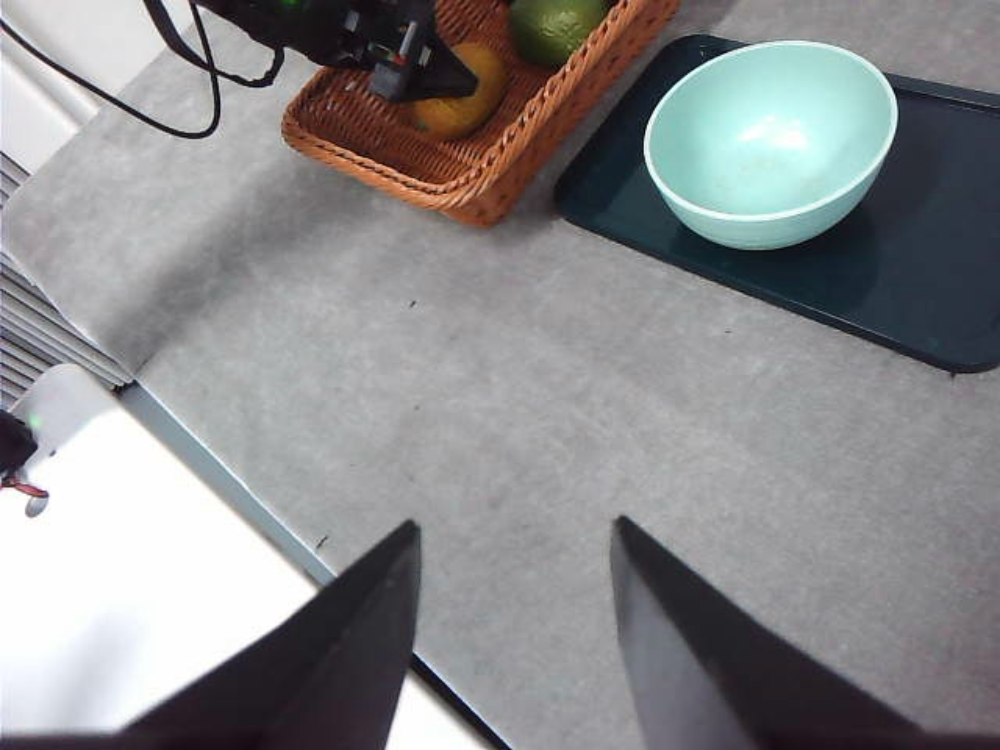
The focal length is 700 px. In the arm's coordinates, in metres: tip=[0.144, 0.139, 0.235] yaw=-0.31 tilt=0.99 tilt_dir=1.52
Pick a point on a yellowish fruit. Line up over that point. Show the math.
Yellowish fruit: pixel (461, 117)
Going straight down, the gripper lands at: (699, 710)
Error right in the image ≈ -0.099 m
Error up in the image ≈ 0.353 m
Image right, in the arm's axes = (cos(yaw), sin(yaw)) = (cos(-0.31), sin(-0.31)) = (0.952, -0.305)
Image up, in the arm's axes = (-sin(yaw), cos(yaw)) = (0.305, 0.952)
Move = error right × image right + error up × image up = -0.099 × (0.952, -0.305) + 0.353 × (0.305, 0.952) = (0.013, 0.366) m
Goal = tip + move = (0.144, 0.139) + (0.013, 0.366) = (0.157, 0.505) m
Length of the move = √(0.013² + 0.366²) = 0.366 m
Lined up before the move (within 0.02 m)? 0.366 ≥ 0.02, so no
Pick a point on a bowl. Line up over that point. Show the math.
Bowl: pixel (769, 141)
Going straight down, the gripper lands at: (699, 710)
Error right in the image ≈ 0.083 m
Error up in the image ≈ 0.292 m
Image right, in the arm's axes = (cos(yaw), sin(yaw)) = (cos(-0.31), sin(-0.31)) = (0.952, -0.305)
Image up, in the arm's axes = (-sin(yaw), cos(yaw)) = (0.305, 0.952)
Move = error right × image right + error up × image up = 0.083 × (0.952, -0.305) + 0.292 × (0.305, 0.952) = (0.168, 0.253) m
Goal = tip + move = (0.144, 0.139) + (0.168, 0.253) = (0.312, 0.392) m
Length of the move = √(0.168² + 0.253²) = 0.304 m
Lined up before the move (within 0.02 m)? 0.304 ≥ 0.02, so no
